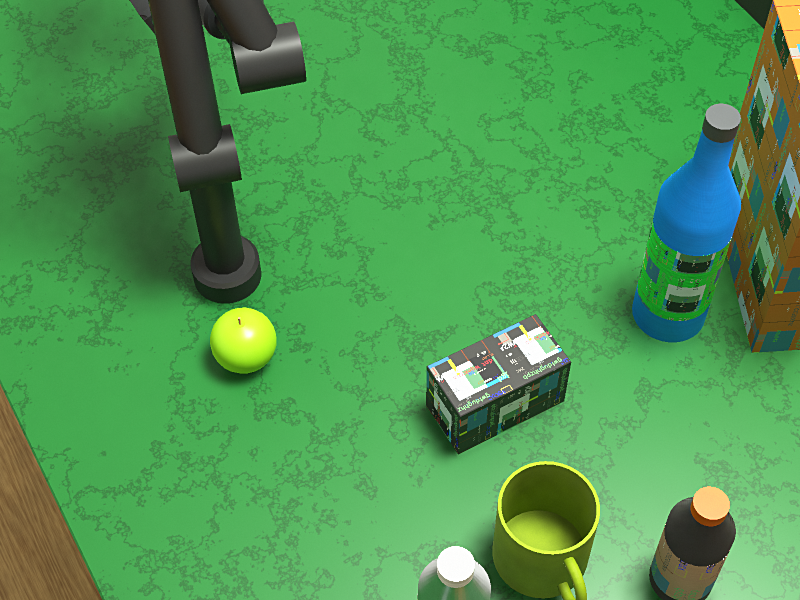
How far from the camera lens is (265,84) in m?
1.21

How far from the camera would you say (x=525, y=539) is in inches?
50.07

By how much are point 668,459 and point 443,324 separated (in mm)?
267

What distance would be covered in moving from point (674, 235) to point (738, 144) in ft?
0.61

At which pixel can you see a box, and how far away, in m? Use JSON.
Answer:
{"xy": [497, 383], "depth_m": 1.284}

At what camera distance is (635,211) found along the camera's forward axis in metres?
1.50

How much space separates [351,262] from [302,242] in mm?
60

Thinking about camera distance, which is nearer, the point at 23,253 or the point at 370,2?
the point at 23,253

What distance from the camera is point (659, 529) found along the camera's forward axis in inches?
50.43

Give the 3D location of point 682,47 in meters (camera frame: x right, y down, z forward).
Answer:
(0.339, -0.303, 1.635)

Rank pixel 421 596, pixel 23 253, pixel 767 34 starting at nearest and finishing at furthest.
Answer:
pixel 421 596, pixel 767 34, pixel 23 253

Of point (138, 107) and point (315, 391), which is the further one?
point (138, 107)

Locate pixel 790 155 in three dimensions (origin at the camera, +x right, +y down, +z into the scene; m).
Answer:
(0.352, -0.130, 1.230)

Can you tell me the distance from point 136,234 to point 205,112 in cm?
28.7

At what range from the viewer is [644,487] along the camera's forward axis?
1.31 metres

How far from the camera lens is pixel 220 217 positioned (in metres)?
1.33

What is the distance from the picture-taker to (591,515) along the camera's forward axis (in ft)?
3.99

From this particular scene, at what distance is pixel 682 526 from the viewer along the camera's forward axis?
114.8 cm
